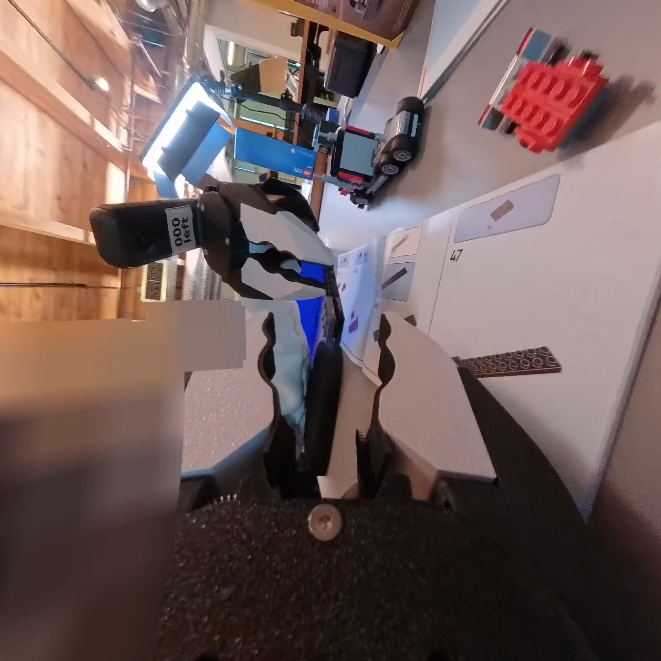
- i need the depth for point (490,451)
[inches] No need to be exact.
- Around 3 in.
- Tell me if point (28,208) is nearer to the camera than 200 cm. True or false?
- false
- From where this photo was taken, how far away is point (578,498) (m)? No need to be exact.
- Around 0.08 m.
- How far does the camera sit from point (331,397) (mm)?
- It's roughly 347 mm from the lens.
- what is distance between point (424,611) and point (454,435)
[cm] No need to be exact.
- Roughly 4 cm in a straight line.
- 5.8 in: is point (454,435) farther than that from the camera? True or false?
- false
